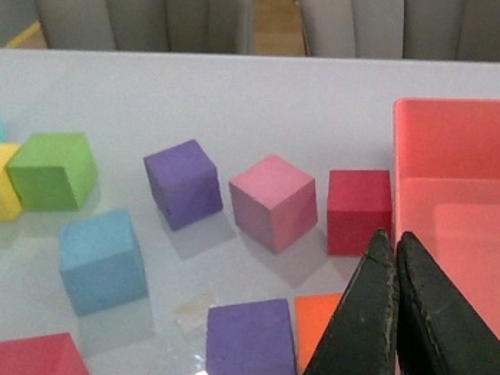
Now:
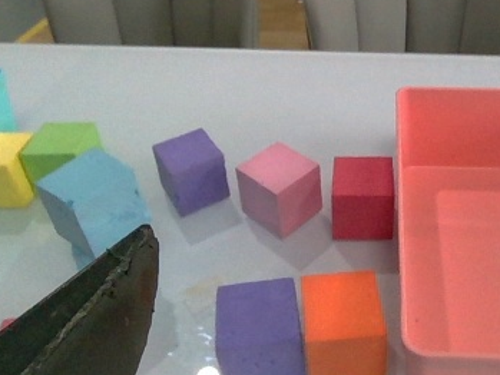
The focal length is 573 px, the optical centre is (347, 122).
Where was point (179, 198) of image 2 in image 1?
[171, 212]
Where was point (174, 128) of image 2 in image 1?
[166, 137]
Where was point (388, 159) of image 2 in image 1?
[385, 172]
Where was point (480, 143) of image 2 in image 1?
[479, 155]
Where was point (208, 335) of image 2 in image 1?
[200, 358]
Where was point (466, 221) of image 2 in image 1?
[465, 235]
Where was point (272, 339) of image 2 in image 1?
[265, 365]
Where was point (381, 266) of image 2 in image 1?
hidden
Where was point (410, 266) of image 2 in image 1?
hidden
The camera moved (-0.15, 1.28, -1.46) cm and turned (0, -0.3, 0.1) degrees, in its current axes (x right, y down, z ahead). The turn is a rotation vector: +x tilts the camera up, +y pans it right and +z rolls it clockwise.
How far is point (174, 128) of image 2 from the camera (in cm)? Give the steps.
In image 1: (166, 137)
Lens distortion: small
With the camera's turn undone = (166, 137) rotated by (0, 0.3, -0.1) degrees = (169, 137)
Disparity in y = 137 - 128 = 9 px, too small to triangulate
Depth by eye ≈ 74.4 cm
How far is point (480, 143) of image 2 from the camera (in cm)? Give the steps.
In image 1: (479, 155)
Lens distortion: small
With the camera's turn undone = (479, 155) rotated by (0, 0.3, -0.1) degrees = (482, 155)
Disparity in y = 155 - 143 = 12 px
Pixels from centre = 155 - 122 = 33 px
Depth = (focal length · move down - pixels from centre · move ahead) / disparity = (573 · 1.28 - 33 · (-1.46)) / 12 = (733.44 - (-48.18)) / 12 = 781.62 / 12 = 65.1 cm
